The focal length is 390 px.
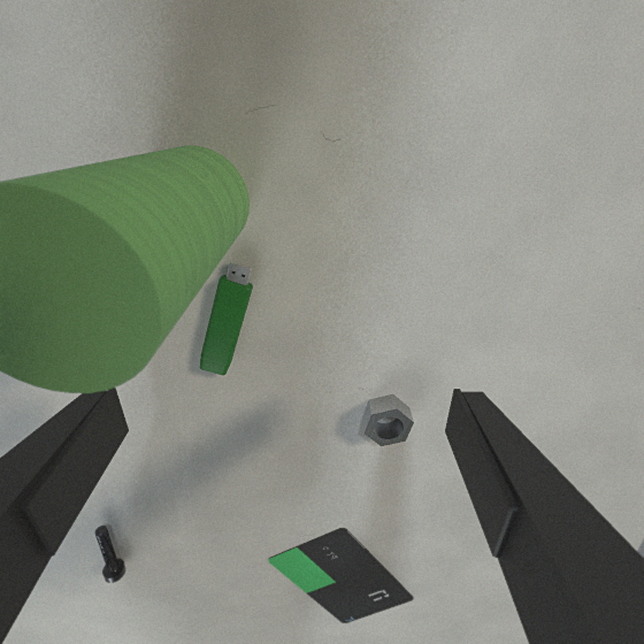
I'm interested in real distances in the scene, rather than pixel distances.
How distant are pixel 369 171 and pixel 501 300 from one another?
7.2cm

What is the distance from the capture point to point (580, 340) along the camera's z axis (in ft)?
0.527

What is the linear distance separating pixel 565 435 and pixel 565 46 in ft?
0.519

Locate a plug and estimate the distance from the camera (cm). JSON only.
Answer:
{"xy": [225, 319], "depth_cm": 14.8}

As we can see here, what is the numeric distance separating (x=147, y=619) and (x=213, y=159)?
0.975 feet

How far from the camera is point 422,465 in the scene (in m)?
0.193

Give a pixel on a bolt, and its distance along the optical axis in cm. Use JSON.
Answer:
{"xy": [110, 558], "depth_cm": 21.5}

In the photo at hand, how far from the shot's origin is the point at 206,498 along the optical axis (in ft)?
0.670

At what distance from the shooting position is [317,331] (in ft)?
0.519

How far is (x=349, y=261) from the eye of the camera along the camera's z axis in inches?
5.69

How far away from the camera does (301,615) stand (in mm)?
258

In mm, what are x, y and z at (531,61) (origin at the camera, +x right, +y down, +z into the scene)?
(63, -78, 116)

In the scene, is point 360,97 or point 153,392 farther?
point 153,392

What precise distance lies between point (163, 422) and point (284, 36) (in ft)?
0.521

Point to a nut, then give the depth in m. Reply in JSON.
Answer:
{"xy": [391, 428], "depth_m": 0.177}

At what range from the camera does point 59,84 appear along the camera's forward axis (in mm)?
118

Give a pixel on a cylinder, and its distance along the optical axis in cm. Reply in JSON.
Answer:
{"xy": [109, 261], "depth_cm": 5.7}

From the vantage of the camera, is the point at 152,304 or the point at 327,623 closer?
the point at 152,304

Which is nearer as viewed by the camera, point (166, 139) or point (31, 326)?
point (31, 326)

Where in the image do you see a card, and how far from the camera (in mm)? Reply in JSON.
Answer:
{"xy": [342, 576], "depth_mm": 236}

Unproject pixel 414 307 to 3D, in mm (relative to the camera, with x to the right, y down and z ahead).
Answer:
(36, -6, 153)

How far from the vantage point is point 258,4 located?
109mm
